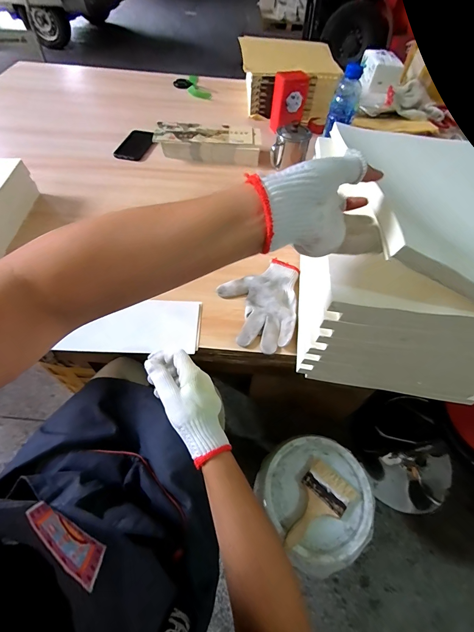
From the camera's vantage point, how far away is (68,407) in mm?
563

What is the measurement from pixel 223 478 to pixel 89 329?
322 mm

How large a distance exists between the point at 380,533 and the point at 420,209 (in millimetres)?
1124

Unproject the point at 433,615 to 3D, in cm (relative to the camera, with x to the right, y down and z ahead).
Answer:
(59.2, 90.3, 88.5)

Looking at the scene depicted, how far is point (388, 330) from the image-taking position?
0.344 meters

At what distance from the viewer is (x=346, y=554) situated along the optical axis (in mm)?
614

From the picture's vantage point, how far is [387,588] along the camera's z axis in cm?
96.6

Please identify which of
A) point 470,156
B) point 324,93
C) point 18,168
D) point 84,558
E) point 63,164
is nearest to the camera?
point 84,558

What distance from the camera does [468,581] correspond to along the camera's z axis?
950 mm

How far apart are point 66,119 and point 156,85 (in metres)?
0.360

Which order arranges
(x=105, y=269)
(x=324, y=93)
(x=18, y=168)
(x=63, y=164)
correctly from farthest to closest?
(x=324, y=93), (x=63, y=164), (x=18, y=168), (x=105, y=269)

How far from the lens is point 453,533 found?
107.5 centimetres

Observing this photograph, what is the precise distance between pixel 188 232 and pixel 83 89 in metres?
1.177

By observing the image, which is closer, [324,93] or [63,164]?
[63,164]

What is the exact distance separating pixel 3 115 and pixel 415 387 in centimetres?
126.0

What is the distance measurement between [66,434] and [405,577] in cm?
115.9

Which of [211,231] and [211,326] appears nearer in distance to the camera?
[211,231]

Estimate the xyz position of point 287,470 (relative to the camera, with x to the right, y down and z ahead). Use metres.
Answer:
(0.121, 0.368, 0.698)

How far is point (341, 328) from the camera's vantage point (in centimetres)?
35.2

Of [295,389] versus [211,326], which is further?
[295,389]

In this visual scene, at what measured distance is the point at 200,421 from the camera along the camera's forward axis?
14.06 inches

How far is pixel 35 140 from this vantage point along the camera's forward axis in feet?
2.711

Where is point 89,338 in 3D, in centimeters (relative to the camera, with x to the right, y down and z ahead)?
(-24.4, 3.7, 48.5)
